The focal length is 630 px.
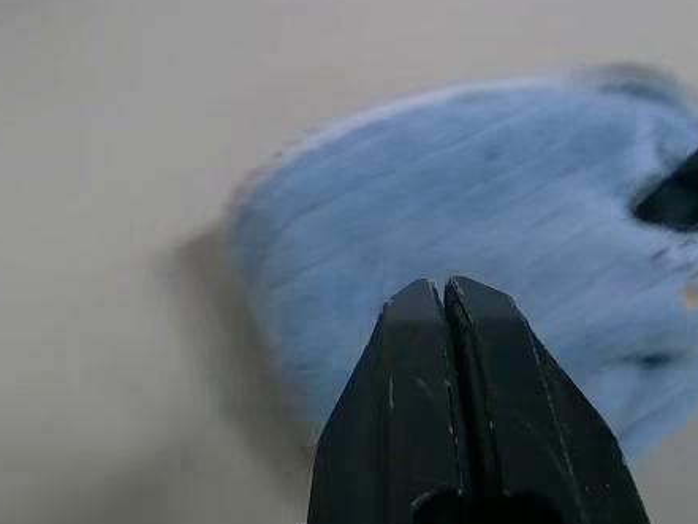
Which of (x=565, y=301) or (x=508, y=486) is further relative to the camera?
(x=565, y=301)

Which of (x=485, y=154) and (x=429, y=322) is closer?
(x=429, y=322)

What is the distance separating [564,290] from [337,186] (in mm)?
62

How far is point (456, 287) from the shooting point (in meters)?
0.085

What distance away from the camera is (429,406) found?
0.064 metres

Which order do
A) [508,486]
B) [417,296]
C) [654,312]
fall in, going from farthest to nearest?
[654,312] > [417,296] > [508,486]

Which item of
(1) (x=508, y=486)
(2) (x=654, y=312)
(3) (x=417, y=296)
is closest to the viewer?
(1) (x=508, y=486)

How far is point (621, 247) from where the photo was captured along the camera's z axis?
0.156 metres

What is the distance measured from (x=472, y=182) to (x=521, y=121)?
0.089ft

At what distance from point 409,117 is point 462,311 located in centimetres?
10.2

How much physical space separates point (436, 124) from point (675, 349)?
0.272 ft

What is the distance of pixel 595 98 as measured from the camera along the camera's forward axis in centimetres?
19.0

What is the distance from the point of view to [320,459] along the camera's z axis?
64 millimetres

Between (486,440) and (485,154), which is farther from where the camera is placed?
(485,154)

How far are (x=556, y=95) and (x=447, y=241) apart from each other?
6.6cm

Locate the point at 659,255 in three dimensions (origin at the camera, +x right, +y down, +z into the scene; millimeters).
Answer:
(79, -2, 154)

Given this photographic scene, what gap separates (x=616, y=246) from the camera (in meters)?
0.157

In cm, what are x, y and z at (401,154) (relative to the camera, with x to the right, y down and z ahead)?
(1.4, -2.9, 16.6)

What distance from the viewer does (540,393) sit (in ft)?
0.221

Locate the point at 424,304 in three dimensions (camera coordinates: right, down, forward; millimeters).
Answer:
(10, 6, 82)

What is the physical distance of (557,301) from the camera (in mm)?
147

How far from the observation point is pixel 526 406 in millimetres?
65
